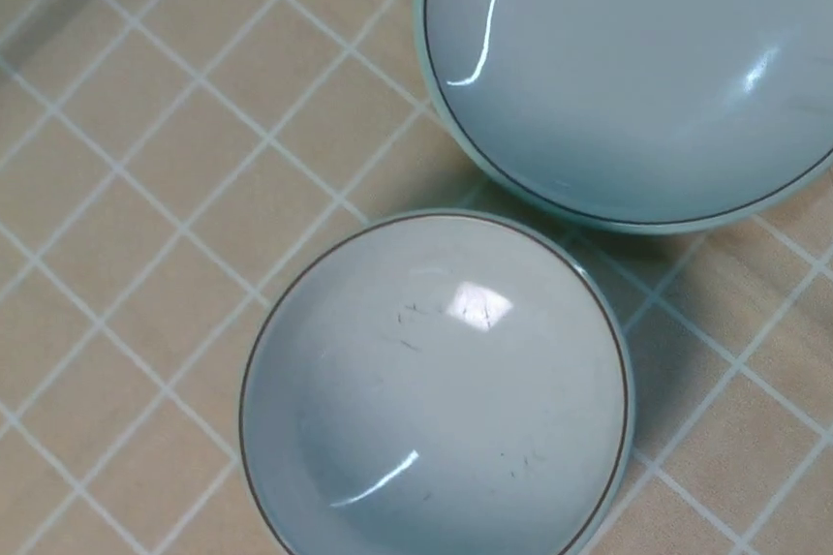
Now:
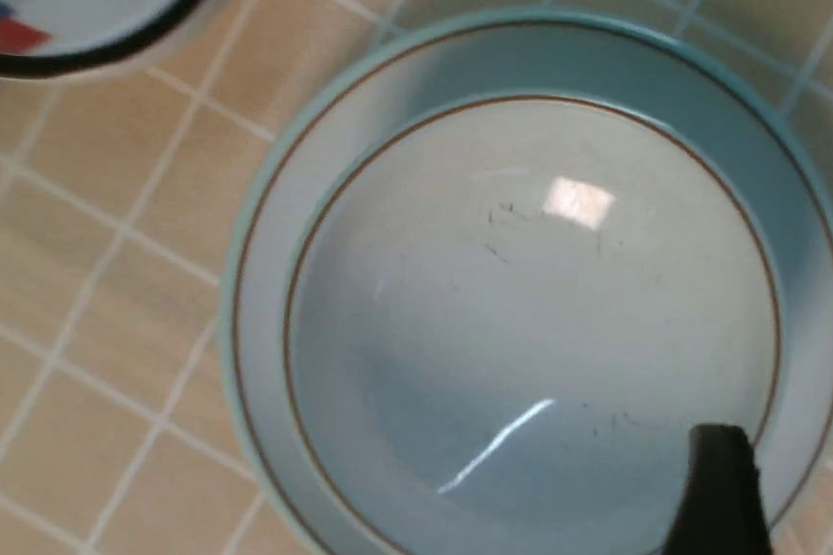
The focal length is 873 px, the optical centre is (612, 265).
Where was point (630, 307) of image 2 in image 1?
[733, 10]
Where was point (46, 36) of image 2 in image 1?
out of view
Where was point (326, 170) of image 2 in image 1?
out of view
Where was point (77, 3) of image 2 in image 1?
out of view
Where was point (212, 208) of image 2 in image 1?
out of view
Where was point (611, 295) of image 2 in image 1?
out of view
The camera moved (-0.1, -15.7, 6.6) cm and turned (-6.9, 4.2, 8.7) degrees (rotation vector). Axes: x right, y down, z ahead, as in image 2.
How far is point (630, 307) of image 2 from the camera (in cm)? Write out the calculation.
In image 1: (733, 10)
Lens distortion: small
With the camera's turn undone = (733, 10) rotated by (6.9, -4.2, -8.7) degrees = (623, -118)
Parallax in y = -118 − 307 = -425 px
Pixels from centre = -118 − 265 = -383 px
Depth = (focal length × move down − pixels from centre × move ahead) / parallax = (873 × (-15.7) − (-383) × 6.6) / (-425) = (-13706.1 − (-2527.8)) / (-425) = -11178.3 / (-425) = 26.3 cm
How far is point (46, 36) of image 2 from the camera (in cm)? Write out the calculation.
In image 1: out of view, so can't triangulate
Estimated depth ≈ 22.4 cm
